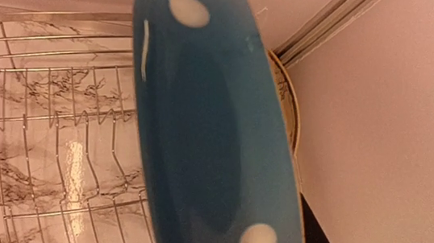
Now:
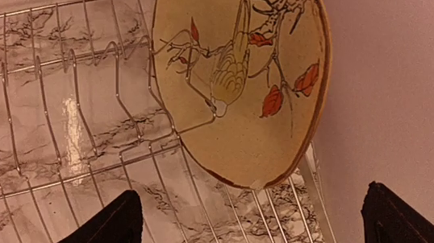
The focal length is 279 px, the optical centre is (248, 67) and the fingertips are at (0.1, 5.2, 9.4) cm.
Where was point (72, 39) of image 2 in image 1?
[103, 96]
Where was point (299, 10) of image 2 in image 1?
[281, 97]
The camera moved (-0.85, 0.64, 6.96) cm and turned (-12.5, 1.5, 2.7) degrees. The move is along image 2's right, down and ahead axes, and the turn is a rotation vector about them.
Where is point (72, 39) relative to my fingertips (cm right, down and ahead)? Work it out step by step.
Match in image 1: (103, 96)
Lens distortion: too large to triangulate
Depth ≈ 25.5 cm
Right of the camera ≈ -18.7 cm
Down from the camera ≈ -3.0 cm
Offset = (right, down, depth) - fingertips = (-18.7, -3.0, 25.5) - (0.1, 5.2, 9.4) = (-18.8, -8.2, 16.1) cm
Is that point where the fingertips would close? no
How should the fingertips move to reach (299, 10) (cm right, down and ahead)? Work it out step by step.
Match in image 1: (281, 97)
Lens distortion: too large to triangulate
Depth ≈ 15.3 cm
Right of the camera = (x - centre x) × depth / focal length = (299 - 248) × 15.3 / 279 = 2.8 cm
Down from the camera = (y - centre y) × depth / focal length = (10 - 67) × 15.3 / 279 = -3.1 cm
Offset = (right, down, depth) - fingertips = (2.8, -3.1, 15.3) - (0.1, 5.2, 9.4) = (2.7, -8.3, 5.9) cm
Is that point where the fingertips would close? no
